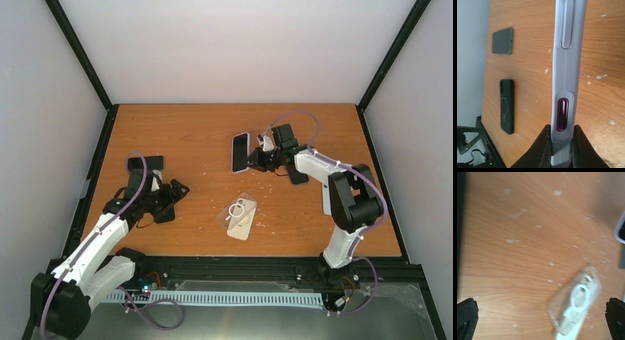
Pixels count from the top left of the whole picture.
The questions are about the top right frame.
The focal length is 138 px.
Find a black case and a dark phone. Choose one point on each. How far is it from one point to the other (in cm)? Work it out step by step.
Black case: at (506, 106), depth ≈ 37.4 cm
Dark phone: at (502, 41), depth ≈ 40.8 cm
Difference in the image plane ≈ 19.1 cm
Depth difference = 40.8 - 37.4 = 3.4 cm
Distance = √(difference in the image plane² + depth difference²) = √(19.1² + 3.4²) = 19.4 cm
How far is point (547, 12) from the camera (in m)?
0.259
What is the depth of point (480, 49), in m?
0.611
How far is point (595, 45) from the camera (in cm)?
18.4
